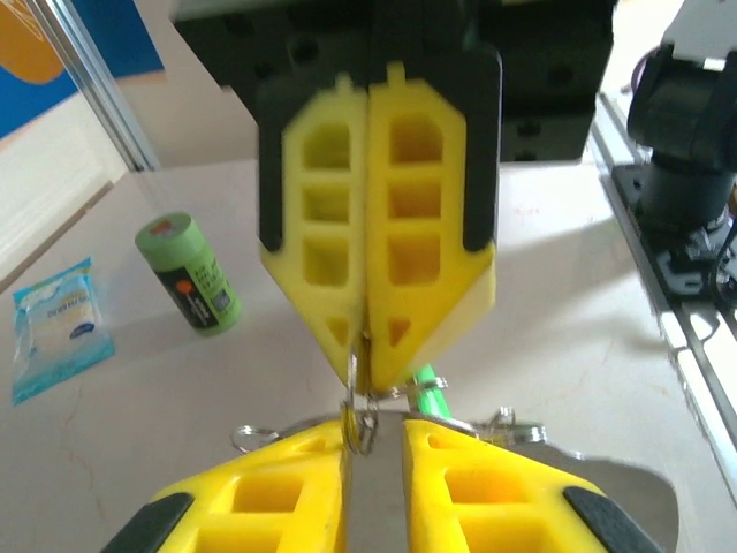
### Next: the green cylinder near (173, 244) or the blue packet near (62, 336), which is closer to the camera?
green cylinder

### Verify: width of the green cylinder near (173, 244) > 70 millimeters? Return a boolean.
False

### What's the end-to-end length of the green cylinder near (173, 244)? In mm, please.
116

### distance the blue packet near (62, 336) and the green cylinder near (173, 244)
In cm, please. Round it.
19

